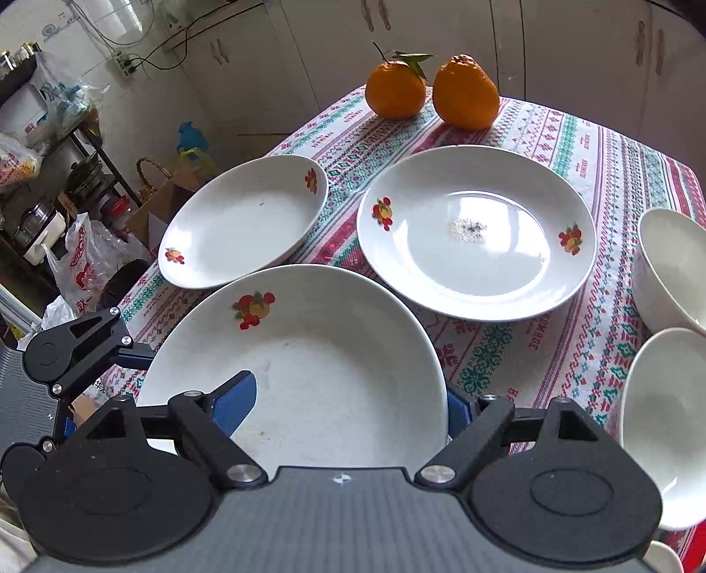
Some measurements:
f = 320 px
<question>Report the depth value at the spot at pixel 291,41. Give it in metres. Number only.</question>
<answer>0.977</answer>
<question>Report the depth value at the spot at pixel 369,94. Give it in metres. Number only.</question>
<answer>0.362</answer>
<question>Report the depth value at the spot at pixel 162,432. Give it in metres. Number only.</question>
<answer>0.081</answer>
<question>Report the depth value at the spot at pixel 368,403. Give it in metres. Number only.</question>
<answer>0.147</answer>
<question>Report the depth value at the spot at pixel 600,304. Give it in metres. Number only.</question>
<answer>0.183</answer>
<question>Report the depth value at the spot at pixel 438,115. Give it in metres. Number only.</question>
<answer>0.341</answer>
